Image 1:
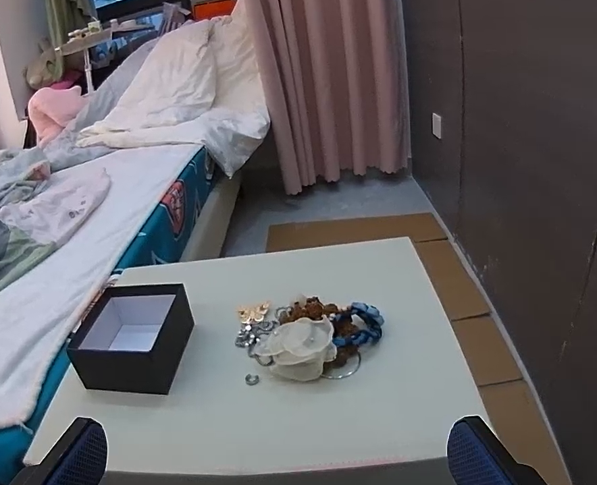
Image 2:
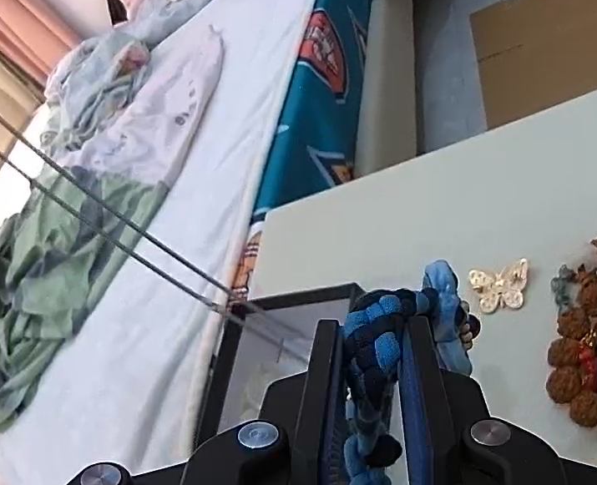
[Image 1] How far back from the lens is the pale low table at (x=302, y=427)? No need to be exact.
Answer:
Around 0.33 m.
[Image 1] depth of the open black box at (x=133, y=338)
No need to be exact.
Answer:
About 0.47 m.
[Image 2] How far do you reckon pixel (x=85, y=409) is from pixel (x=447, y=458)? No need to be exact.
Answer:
My estimate is 0.54 m.
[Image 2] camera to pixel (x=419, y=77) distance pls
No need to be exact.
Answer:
It's roughly 1.28 m from the lens.
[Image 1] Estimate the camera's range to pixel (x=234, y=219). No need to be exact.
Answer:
It's roughly 1.82 m from the lens.
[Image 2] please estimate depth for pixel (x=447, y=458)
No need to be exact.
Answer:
The depth is 0.07 m.
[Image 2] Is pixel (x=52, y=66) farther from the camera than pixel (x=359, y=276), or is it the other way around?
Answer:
Pixel (x=52, y=66) is further away.
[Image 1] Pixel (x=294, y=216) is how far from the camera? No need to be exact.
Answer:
Roughly 1.79 m from the viewpoint.
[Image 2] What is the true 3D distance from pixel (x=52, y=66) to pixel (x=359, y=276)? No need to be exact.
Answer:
Looks like 2.34 m.
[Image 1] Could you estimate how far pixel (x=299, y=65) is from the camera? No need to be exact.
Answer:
Its depth is about 1.70 m.
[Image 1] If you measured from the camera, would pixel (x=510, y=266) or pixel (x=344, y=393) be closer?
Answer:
Pixel (x=344, y=393), I think.
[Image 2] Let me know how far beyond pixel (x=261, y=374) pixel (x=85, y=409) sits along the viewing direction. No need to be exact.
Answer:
0.16 m more distance.
